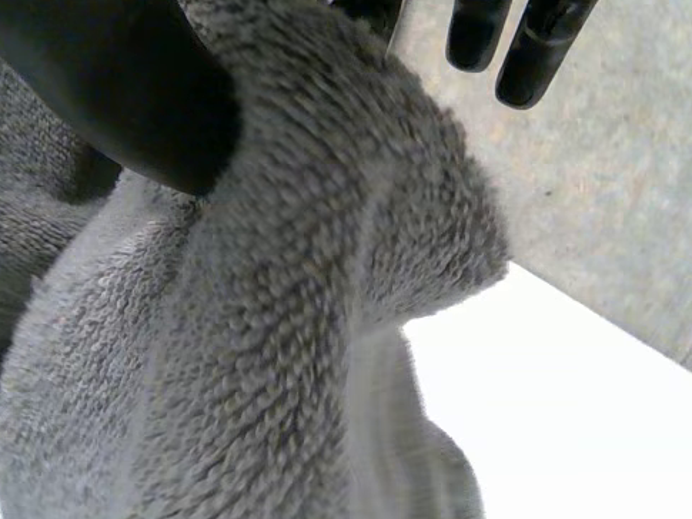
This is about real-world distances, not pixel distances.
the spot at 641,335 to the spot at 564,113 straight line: 0.27 m.
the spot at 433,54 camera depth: 0.86 m.
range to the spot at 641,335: 0.64 m.
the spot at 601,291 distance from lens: 0.67 m.
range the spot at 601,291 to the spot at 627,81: 0.24 m.
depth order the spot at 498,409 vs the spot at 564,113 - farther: The spot at 564,113.
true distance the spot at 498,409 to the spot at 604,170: 0.36 m.
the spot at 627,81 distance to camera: 0.64 m.
